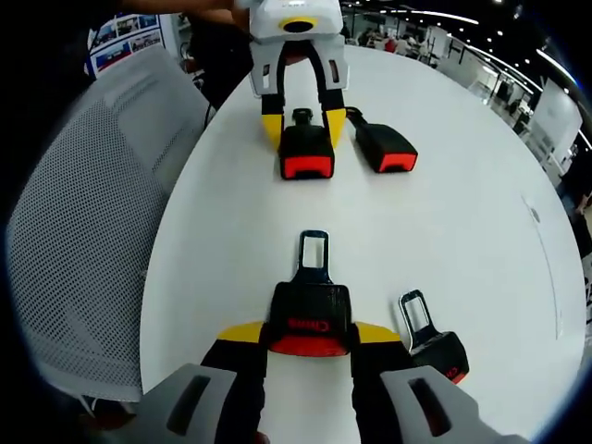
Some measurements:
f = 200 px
Input: If I'm looking through this camera, how far away is pixel column 328, row 99? Tell me briefly.
Output: Somewhere near 173 millimetres.
Input: How far apart are pixel column 245, row 262 and pixel column 285, row 373 in real space, point to point? Tell me briefly.
Output: Roughly 93 millimetres in a straight line.
Input: Is pixel column 314, row 370 less than 200 millimetres away from where the picture was taken?
Output: Yep
Input: How far is pixel column 435, row 224 from where the picture was taken? Tell me briefly.
Output: Approximately 170 millimetres.
Input: I'd like the distance from the camera to pixel column 285, row 373. Tell me briefly.
Output: Somewhere near 113 millimetres.
Input: In terms of distance to the camera, which is greater: pixel column 348, row 195 or pixel column 245, row 262? Answer in a sentence.
Output: The more distant is pixel column 348, row 195.
